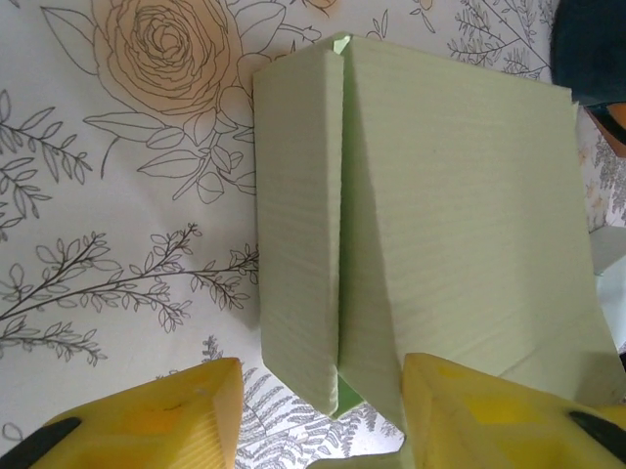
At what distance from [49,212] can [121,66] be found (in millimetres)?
42

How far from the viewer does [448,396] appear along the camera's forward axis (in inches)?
2.71

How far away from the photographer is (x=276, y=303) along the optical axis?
0.418 ft

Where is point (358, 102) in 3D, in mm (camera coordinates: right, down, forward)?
(11, -33, 95)

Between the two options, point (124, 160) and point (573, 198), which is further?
point (573, 198)

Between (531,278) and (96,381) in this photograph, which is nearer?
(96,381)

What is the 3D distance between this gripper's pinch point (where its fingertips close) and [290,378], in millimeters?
37

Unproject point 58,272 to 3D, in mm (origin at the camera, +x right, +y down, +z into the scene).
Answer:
(-68, 10, 99)

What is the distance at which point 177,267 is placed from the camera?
11.9 centimetres

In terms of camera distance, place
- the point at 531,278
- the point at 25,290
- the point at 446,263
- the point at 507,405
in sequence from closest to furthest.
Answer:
the point at 507,405 < the point at 25,290 < the point at 446,263 < the point at 531,278

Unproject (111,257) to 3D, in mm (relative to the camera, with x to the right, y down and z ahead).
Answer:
(-57, 6, 106)

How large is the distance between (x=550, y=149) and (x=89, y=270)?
0.183m

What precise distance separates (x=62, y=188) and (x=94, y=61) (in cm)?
3.3

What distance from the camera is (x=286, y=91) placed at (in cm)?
10.5

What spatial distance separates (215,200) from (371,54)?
0.063m

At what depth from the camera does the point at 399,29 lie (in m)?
0.155

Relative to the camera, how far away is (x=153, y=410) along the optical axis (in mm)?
72

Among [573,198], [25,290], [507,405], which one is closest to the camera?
[507,405]

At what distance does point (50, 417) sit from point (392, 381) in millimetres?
95

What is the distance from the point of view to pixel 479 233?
128 mm

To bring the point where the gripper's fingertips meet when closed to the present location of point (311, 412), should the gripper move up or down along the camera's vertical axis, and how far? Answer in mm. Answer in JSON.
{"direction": "down", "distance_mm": 45}

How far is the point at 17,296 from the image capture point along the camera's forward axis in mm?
95

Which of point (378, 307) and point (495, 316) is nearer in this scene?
point (378, 307)

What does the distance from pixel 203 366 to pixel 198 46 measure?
0.287 ft

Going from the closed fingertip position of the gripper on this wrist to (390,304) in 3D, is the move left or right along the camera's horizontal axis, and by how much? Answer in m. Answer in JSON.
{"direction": "right", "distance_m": 0.018}

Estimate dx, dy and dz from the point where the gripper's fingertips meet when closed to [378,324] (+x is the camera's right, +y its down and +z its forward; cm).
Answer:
(1.5, -1.1, 0.7)

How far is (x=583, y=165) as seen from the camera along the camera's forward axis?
0.310 m
